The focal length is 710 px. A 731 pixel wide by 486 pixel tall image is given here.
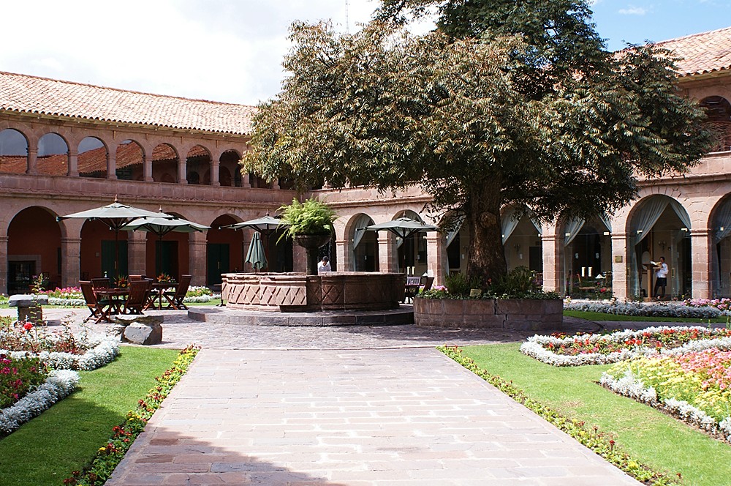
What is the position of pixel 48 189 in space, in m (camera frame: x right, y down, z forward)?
(-11.75, -1.99, 26.27)

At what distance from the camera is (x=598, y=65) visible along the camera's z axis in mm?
13500

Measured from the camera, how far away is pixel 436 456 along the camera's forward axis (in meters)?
5.20

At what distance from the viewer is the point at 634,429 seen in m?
5.88

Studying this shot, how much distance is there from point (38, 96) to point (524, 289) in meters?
21.2

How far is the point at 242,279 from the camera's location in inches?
631

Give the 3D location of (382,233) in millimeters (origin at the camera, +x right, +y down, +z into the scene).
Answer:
(707, -406, 29156)

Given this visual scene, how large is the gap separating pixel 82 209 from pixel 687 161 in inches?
848

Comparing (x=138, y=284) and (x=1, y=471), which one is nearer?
(x=1, y=471)

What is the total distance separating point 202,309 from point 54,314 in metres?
4.01

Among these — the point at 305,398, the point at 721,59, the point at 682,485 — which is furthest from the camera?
the point at 721,59

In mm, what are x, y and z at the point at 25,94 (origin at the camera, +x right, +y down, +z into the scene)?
(-12810, -5600, 26672)

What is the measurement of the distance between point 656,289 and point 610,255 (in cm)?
308

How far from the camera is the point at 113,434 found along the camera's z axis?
18.6 feet

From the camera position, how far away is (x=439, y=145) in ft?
39.1

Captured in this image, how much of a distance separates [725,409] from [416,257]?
26841 millimetres

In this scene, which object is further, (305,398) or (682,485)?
(305,398)

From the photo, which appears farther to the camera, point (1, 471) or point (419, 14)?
point (419, 14)

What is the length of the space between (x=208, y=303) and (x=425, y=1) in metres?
11.6

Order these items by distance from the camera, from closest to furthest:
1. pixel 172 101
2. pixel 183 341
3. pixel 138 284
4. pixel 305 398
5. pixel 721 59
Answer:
pixel 305 398, pixel 183 341, pixel 138 284, pixel 721 59, pixel 172 101

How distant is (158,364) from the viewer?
915 cm

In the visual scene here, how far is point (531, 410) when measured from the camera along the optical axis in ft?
21.9

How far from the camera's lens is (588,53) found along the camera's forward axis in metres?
13.5
